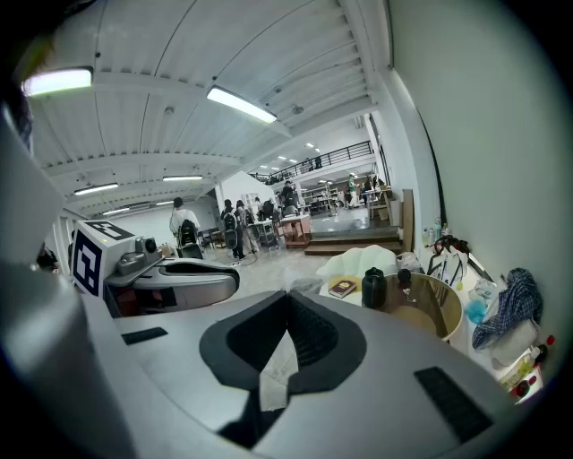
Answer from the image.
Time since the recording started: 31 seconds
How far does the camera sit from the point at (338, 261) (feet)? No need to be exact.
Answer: The scene depth at the point at (338, 261) is 5 feet.
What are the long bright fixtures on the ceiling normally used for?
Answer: They are normally used to light up the room.
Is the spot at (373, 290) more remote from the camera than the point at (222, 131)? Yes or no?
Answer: no
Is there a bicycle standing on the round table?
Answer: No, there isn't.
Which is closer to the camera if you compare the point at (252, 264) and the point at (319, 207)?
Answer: Of the point at (252, 264) and the point at (319, 207), the lower depth value goes to the point at (252, 264).
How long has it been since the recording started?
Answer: It has been 31 seconds since the recording started.
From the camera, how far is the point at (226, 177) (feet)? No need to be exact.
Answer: The z-distance from the camera to the point at (226, 177) is 15 feet.
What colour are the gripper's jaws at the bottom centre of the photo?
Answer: The gripper's jaws are black.
